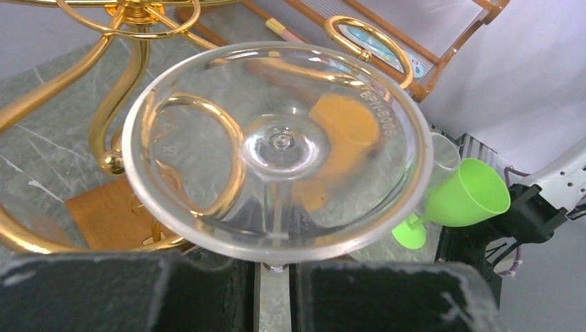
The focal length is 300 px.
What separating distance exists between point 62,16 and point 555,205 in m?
0.793

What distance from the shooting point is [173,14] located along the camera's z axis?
607 mm

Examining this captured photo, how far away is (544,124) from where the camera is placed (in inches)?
25.37

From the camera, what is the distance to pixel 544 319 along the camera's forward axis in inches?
20.18

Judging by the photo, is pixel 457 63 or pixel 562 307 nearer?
pixel 562 307

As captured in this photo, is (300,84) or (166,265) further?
(300,84)

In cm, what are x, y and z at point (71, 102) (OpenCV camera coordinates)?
(-33.1, -9.8, 44.2)

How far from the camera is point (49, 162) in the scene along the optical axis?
0.387 metres

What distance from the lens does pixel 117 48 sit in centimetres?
52.4

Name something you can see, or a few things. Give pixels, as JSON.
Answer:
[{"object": "clear wine glass", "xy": [276, 145]}, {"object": "green glass", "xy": [464, 197]}]

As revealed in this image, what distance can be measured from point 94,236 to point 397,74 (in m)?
0.484

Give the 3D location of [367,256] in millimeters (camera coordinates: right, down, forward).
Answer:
(118, 140, 469)

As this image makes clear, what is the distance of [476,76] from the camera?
25.45 inches

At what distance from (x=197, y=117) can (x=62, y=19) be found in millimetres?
536

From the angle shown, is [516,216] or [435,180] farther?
[516,216]

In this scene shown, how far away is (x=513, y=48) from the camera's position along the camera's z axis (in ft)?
1.912

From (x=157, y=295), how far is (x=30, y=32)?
1.884 feet

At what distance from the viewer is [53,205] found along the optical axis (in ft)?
1.190
